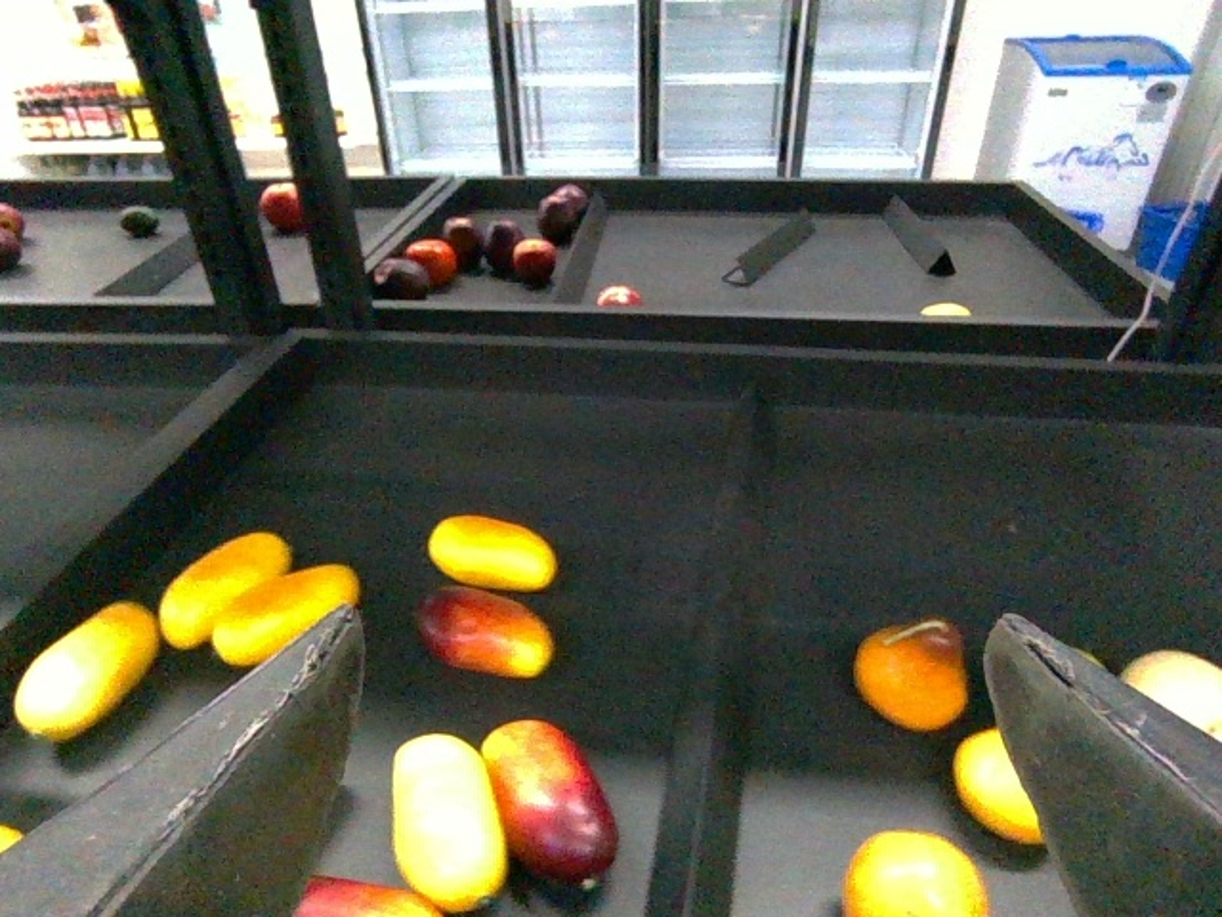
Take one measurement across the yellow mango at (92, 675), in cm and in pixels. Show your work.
Real size: about 7.0 cm
Endpoints: (57, 640), (119, 702)
Apparent size = sqrt((119 - 57)^2 + (702 - 640)^2) = 88 px
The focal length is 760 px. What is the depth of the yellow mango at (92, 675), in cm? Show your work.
Depth = focal length * real size / apparent size = 760 * 7.0 / 88 = 60.5 cm
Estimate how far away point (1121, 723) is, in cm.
7.7
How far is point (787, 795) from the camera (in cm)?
50.9
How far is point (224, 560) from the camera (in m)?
0.66
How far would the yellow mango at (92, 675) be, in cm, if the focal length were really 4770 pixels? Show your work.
Depth = focal length * real size / apparent size = 4770 * 7.0 / 88 = 379.4 cm
